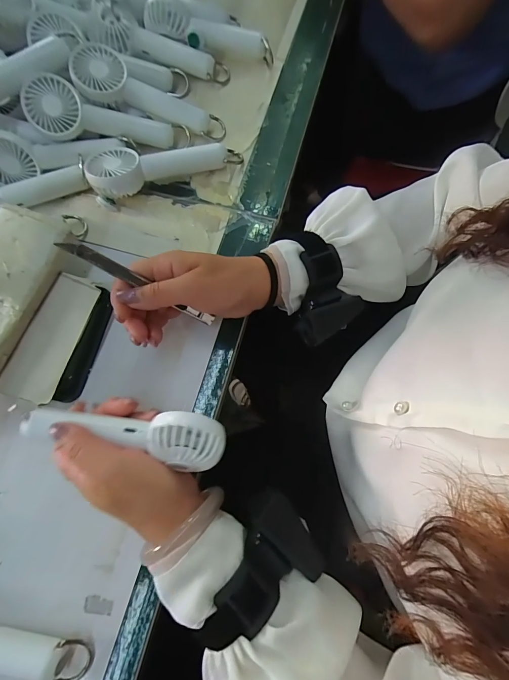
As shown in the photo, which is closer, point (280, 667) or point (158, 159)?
point (280, 667)

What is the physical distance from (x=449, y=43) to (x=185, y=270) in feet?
1.553

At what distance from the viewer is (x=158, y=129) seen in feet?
1.213

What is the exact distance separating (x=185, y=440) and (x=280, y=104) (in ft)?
1.323

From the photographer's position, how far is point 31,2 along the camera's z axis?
352 millimetres

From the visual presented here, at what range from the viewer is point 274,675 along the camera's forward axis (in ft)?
0.646

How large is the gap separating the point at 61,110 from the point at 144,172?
10.1 cm

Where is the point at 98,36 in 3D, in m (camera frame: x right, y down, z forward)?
(-0.182, -0.355, 0.383)

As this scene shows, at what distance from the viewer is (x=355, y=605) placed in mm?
254

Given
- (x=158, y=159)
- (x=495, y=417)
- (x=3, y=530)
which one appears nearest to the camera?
(x=495, y=417)

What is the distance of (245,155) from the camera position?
0.379m

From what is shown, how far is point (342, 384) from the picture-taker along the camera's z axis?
0.322 m

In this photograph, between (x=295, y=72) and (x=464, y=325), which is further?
(x=295, y=72)

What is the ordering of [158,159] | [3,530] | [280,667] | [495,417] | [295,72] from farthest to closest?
[295,72]
[158,159]
[3,530]
[280,667]
[495,417]

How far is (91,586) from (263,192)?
0.410m

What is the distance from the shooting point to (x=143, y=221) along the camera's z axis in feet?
1.174

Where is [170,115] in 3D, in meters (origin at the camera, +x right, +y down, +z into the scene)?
(-0.097, -0.258, 0.376)

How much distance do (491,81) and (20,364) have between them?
77.6 cm

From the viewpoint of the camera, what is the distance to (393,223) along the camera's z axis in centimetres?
29.1

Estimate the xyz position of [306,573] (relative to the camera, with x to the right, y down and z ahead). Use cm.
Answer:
(3.9, 17.7, 24.8)

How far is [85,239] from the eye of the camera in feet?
1.190

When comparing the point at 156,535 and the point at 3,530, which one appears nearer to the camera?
the point at 156,535

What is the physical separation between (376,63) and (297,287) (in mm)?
484
